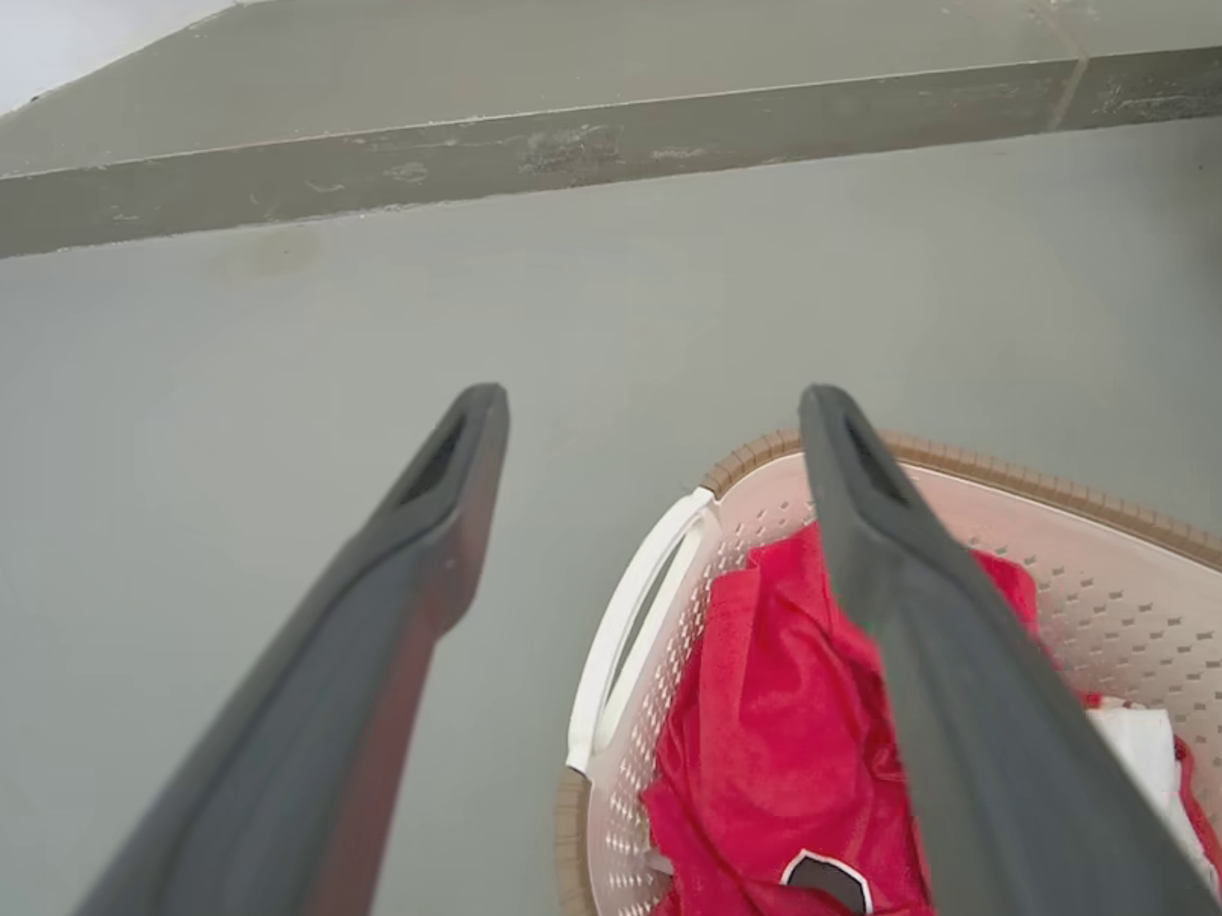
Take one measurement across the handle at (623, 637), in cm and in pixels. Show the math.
Actual size ~ 10.5 cm
Edge pixels: (568, 765), (686, 495)
Apparent size = sqrt((686 - 568)**2 + (765 - 495)**2) = 295 px
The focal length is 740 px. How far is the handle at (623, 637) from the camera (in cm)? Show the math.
Distance from the camera = focal length * actual size / apparent size = 740 * 10.5 / 295 = 26.3 cm
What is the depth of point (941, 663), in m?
0.067
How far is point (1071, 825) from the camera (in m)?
0.053
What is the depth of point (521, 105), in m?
0.589
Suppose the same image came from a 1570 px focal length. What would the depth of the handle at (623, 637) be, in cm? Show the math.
Distance from the camera = focal length * actual size / apparent size = 1570 * 10.5 / 295 = 55.9 cm
